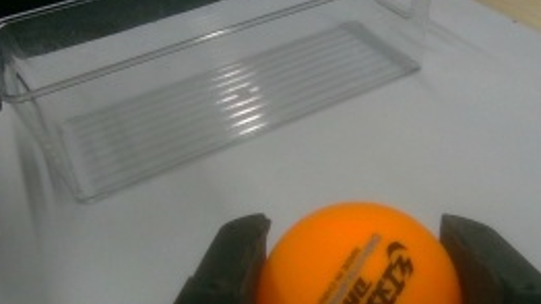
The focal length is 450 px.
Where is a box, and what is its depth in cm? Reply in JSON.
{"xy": [151, 71], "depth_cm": 23.0}
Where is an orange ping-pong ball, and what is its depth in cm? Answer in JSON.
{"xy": [358, 296], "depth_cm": 7.5}
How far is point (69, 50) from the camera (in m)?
0.29
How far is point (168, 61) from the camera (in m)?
0.23
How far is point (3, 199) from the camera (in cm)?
26.8
